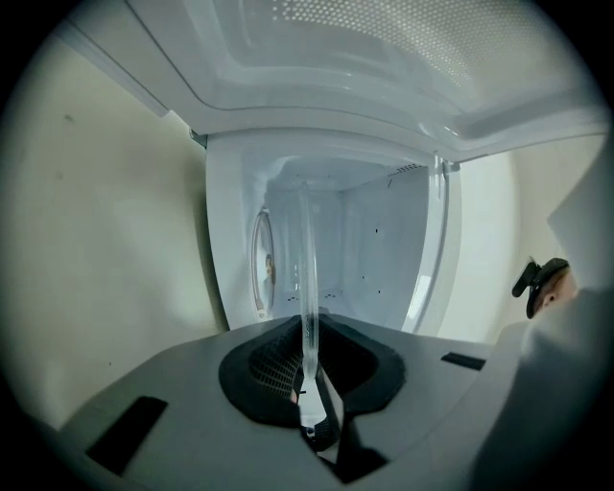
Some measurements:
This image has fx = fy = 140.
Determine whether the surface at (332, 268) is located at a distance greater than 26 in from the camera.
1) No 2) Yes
1)
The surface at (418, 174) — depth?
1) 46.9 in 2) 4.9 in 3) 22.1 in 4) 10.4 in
2)
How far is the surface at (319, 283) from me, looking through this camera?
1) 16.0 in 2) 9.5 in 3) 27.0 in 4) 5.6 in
1)
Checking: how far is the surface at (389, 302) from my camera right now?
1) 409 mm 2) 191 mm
2)
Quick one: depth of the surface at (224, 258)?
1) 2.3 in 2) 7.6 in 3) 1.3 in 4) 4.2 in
4)
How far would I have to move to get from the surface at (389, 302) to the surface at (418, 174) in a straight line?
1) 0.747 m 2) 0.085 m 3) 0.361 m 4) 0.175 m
4)
